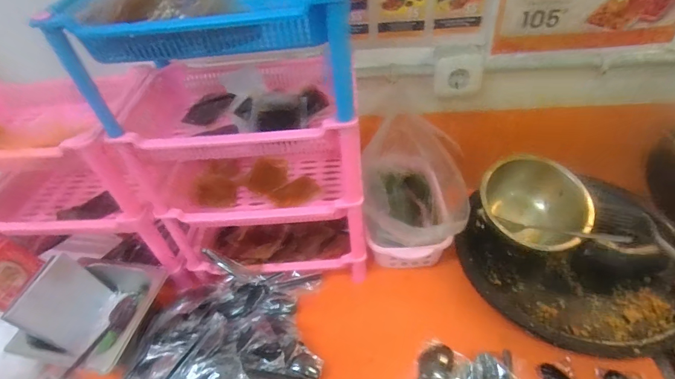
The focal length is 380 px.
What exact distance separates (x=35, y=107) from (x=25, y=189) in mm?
142

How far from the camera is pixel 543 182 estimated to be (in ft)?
1.997

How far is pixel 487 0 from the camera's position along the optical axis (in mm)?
576

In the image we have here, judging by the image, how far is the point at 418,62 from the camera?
65.4cm

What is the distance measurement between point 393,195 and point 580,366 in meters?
0.374

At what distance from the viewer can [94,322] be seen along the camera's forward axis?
1.918ft

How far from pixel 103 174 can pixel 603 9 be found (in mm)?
739

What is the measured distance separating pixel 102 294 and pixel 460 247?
57.5 cm

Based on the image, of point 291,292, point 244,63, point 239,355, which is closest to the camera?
point 239,355

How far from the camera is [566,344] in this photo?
1.654 feet

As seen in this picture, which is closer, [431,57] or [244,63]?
[244,63]

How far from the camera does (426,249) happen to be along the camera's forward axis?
0.601 meters

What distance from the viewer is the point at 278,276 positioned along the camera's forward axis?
2.077 feet

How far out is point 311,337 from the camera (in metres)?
0.627

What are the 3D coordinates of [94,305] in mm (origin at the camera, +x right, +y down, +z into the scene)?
(-375, 178, 583)

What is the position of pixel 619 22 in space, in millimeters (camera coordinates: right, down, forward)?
(435, -257, 582)

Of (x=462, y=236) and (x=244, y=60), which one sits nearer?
(x=244, y=60)

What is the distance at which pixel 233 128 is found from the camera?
520 mm

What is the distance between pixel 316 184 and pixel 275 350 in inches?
9.96

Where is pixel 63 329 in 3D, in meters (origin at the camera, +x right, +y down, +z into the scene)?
(-0.403, 0.205, 0.555)

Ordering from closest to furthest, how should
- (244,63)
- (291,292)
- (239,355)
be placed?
(239,355) < (244,63) < (291,292)

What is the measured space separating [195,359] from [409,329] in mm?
338
